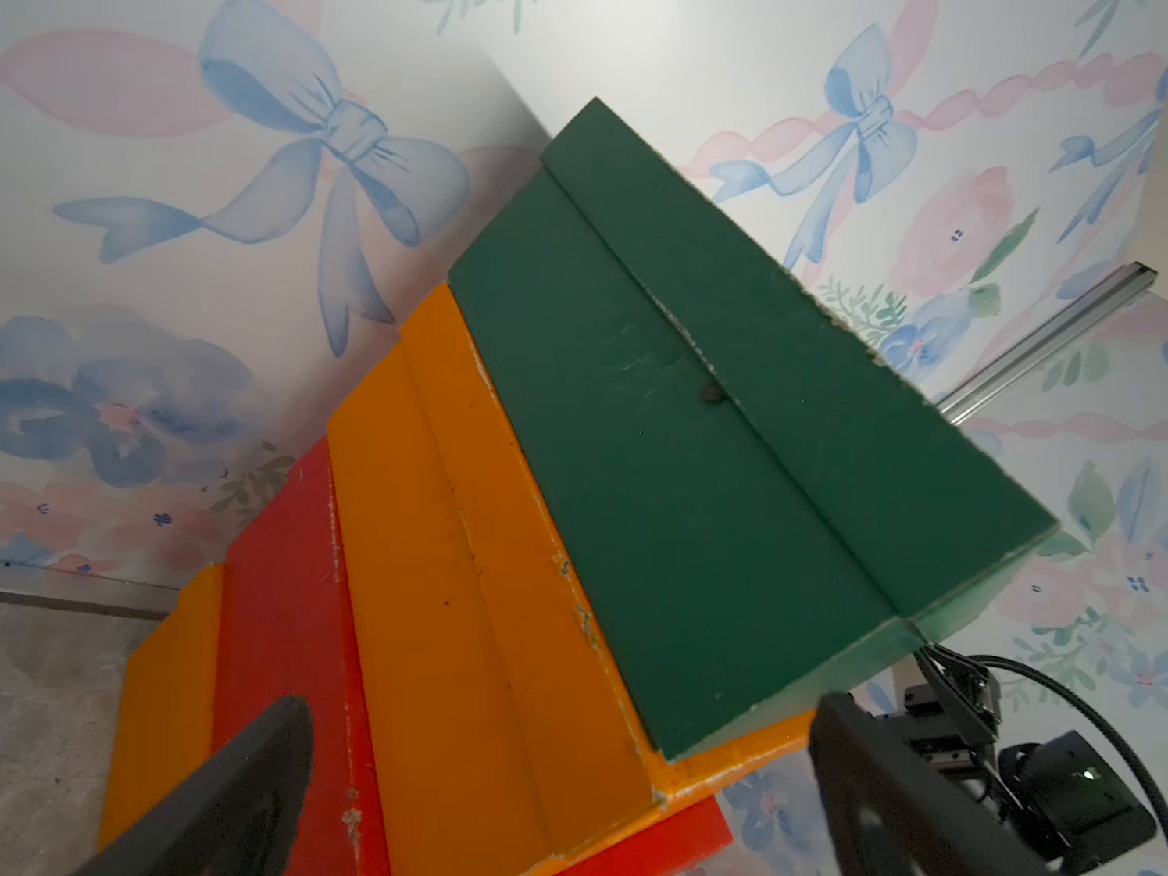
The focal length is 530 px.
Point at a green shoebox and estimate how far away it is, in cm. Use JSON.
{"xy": [782, 517], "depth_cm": 15.3}
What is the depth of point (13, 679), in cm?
32.8
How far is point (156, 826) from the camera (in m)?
0.064
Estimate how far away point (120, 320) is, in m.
0.303
